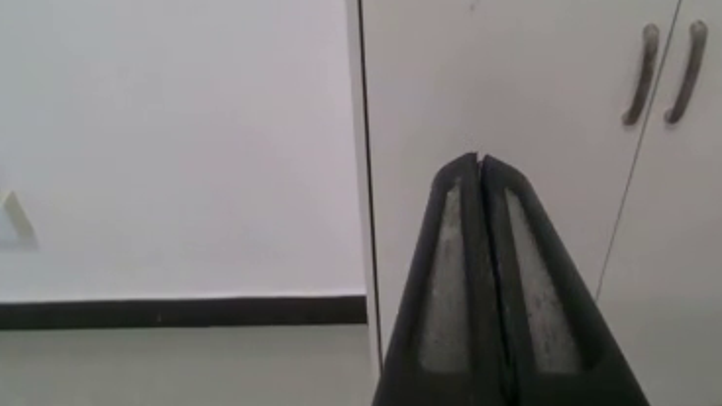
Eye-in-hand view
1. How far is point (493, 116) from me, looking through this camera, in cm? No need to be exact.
The depth is 48 centimetres.
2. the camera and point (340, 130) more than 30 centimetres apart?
Yes
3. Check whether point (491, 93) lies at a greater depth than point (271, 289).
No
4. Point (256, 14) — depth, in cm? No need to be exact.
It's roughly 70 centimetres from the lens.
